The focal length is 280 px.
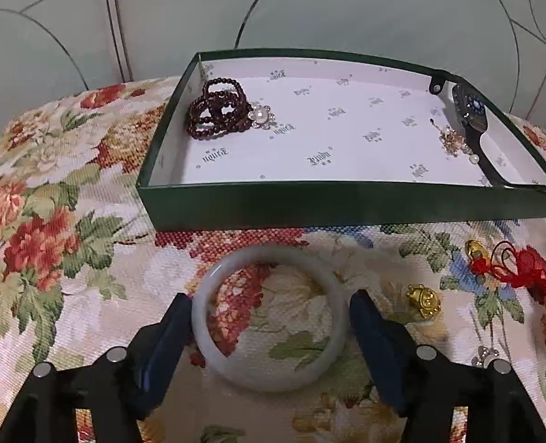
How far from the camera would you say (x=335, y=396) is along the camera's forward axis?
9.9 cm

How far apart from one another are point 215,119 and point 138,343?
0.17 m

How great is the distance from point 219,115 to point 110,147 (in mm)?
95

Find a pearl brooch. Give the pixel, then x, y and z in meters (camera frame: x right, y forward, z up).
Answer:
[259,115], at (-0.010, 0.210, 0.083)

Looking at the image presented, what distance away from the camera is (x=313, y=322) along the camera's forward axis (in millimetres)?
121

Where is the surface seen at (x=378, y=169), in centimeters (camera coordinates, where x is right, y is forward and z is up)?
(7.4, 18.7, 3.7)

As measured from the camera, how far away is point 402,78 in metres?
0.28

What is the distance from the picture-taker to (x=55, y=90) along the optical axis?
304 millimetres

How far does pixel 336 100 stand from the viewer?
250 millimetres

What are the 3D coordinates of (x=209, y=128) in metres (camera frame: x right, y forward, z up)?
(-0.048, 0.203, 0.071)

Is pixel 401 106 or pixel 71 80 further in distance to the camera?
pixel 71 80

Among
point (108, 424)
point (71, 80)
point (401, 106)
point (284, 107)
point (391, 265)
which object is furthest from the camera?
point (71, 80)

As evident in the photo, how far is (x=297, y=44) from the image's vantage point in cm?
30.7

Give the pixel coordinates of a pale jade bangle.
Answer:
[271, 380]

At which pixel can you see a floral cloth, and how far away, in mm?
[52, 239], 141 mm

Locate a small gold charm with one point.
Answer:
[423,299]

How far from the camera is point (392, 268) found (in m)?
0.14

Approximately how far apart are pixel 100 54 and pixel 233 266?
0.36 m

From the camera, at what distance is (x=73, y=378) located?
62mm

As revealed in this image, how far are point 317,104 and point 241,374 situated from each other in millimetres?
226

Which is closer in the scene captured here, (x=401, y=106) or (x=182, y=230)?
(x=182, y=230)
